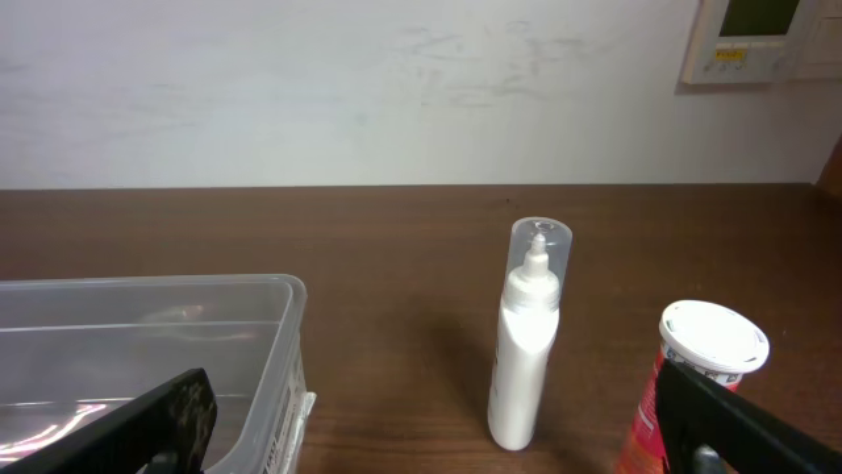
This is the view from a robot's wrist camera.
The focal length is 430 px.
- Which direction should a lid resting on the white spray bottle at 516,382 be shifted in the image to cover the white cap at 715,337 instead, right or left?
- right
- When the white cap at 715,337 is pulled away from the white spray bottle at 516,382, which side of the white cap at 715,337 goes last, right or left?
- left
- If the white spray bottle at 516,382 and the white cap at 715,337 were towed in a line straight toward the camera, would the white spray bottle at 516,382 be in front?
- no
